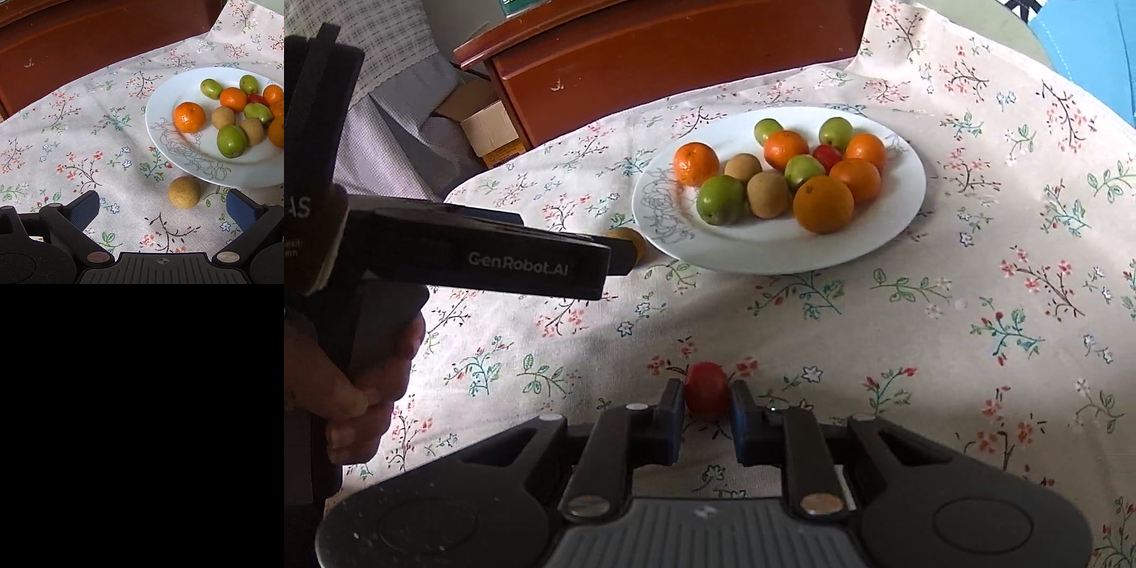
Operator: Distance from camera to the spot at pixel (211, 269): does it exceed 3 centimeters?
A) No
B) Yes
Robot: B)
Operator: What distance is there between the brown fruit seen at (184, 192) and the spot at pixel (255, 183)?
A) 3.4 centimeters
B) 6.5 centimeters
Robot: B)
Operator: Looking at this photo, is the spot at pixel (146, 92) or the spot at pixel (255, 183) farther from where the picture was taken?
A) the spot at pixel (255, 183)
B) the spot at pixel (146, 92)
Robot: B)
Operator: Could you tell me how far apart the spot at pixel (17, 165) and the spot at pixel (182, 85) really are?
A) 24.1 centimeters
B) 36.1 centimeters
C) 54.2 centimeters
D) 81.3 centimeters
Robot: A)
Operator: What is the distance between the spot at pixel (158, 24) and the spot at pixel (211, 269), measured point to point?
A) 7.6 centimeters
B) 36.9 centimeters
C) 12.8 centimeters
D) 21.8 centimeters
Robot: B)
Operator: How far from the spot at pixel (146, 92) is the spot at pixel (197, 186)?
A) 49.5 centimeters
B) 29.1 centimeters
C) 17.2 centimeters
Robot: C)
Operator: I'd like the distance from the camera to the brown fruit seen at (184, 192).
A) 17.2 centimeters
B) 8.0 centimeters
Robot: A)
